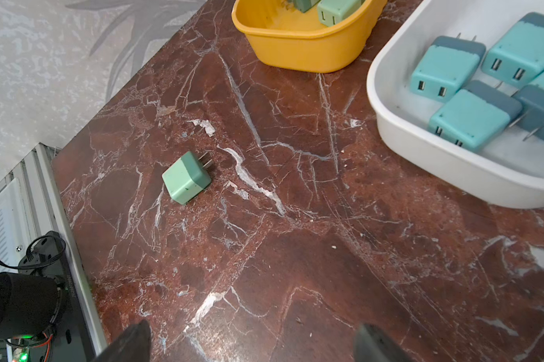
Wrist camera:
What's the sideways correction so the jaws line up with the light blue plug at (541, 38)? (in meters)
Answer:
0.230 m to the right.
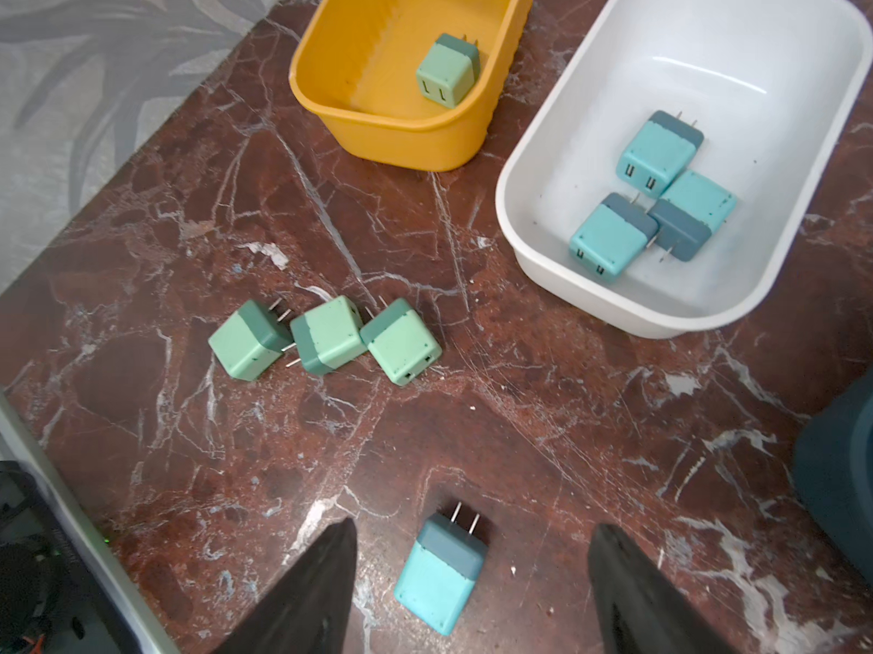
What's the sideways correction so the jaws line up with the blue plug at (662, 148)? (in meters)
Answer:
0.136 m to the right.
